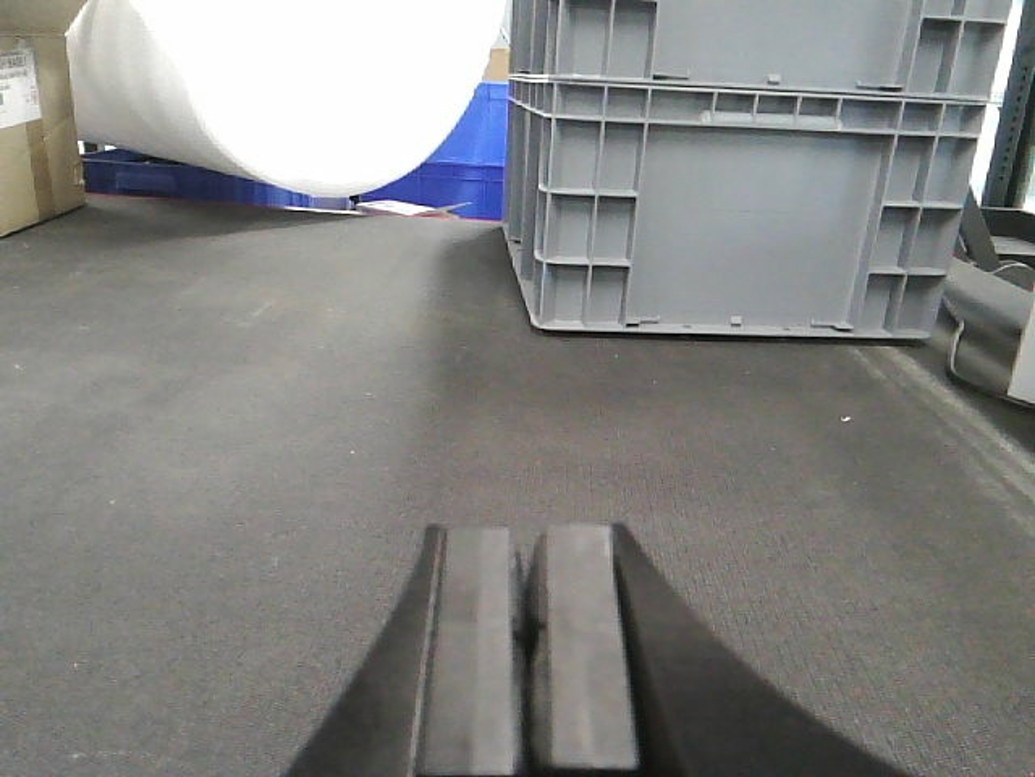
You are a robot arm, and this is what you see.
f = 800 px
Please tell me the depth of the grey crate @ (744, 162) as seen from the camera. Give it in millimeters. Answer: Around 724 millimeters.
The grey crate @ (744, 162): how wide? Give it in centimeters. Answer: Around 22 centimeters.
